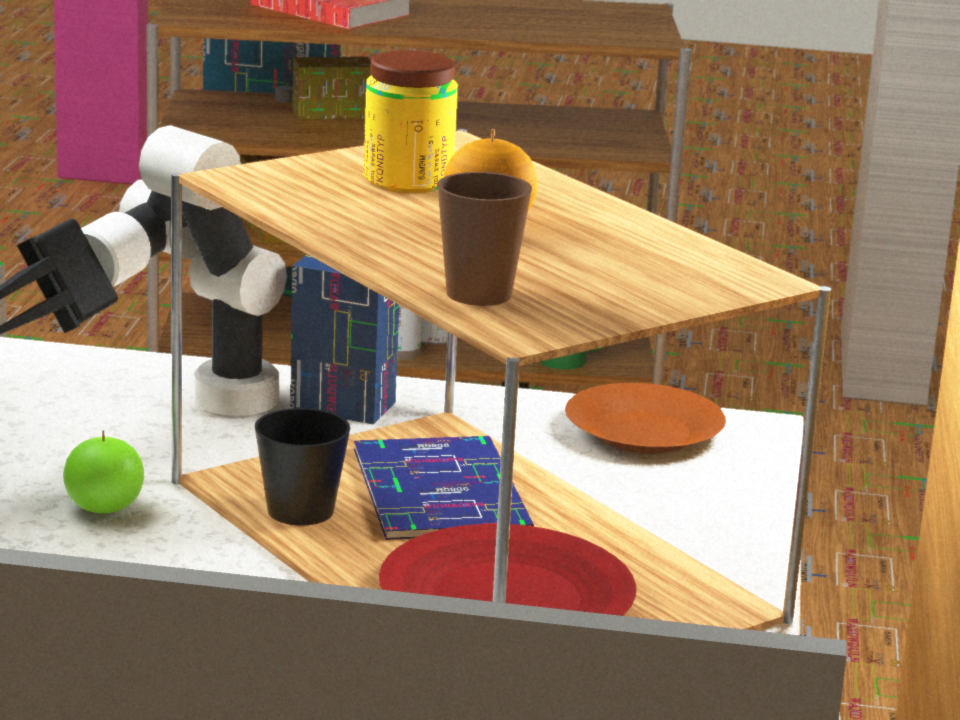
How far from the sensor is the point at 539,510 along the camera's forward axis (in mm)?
2035

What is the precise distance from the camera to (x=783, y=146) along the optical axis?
5.529m

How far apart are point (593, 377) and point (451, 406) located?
1362 mm

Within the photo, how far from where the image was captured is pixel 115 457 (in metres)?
1.972

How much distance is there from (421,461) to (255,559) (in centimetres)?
22.8

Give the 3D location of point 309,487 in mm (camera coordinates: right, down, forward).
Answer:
(-148, 110, 1964)

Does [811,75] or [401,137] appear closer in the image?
[401,137]

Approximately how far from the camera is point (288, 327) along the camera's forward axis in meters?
3.704

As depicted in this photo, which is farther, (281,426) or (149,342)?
(149,342)

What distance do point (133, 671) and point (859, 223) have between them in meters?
2.778

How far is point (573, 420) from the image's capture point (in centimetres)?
219.2

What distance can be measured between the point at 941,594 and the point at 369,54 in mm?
4306

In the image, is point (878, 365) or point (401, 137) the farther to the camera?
point (878, 365)

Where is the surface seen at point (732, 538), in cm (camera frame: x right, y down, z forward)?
(22.5, 15.9, 201.6)

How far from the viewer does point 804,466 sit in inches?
71.63

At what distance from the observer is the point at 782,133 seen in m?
5.637

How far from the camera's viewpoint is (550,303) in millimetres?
1707
